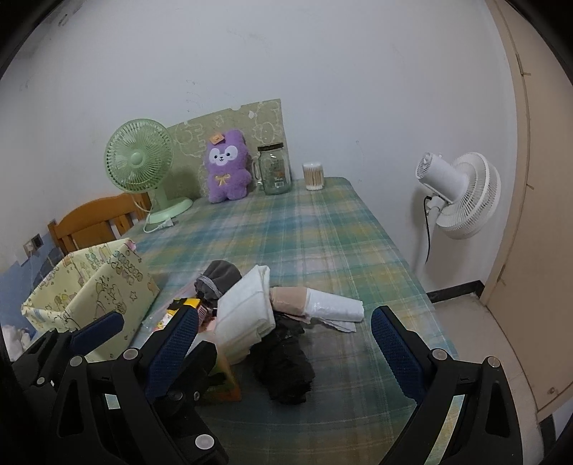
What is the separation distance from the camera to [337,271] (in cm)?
28.5

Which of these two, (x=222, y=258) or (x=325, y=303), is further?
(x=222, y=258)

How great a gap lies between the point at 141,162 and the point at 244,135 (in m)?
0.33

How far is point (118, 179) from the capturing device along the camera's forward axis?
473 mm

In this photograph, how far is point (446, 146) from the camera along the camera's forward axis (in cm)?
59.1

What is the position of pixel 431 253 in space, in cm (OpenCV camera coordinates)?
(65.7, 3.3, 83.6)

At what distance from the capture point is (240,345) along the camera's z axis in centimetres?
16.5

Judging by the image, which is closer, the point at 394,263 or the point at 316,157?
the point at 394,263

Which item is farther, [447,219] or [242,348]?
[447,219]

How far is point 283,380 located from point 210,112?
734 mm

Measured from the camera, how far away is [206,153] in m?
0.62

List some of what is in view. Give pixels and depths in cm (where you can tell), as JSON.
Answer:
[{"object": "beige-and-white roll", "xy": [319, 304], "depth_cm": 20.1}, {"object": "black crumpled cloth", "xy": [287, 368], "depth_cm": 15.1}, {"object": "yellow fabric box", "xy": [90, 290]}, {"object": "white folded cloth", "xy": [247, 315], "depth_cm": 17.4}, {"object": "grey pouch", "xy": [218, 279], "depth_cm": 24.8}]

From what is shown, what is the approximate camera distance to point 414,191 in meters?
0.69

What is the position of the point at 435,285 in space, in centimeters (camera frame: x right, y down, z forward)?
(77.2, 20.1, 93.0)

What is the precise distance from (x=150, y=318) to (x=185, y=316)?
0.21 metres

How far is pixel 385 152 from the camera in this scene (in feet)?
2.08

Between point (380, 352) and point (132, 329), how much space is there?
0.29 metres

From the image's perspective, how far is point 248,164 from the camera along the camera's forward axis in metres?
0.65
